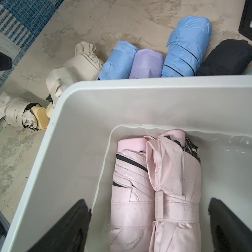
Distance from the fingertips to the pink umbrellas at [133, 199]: 143 mm.
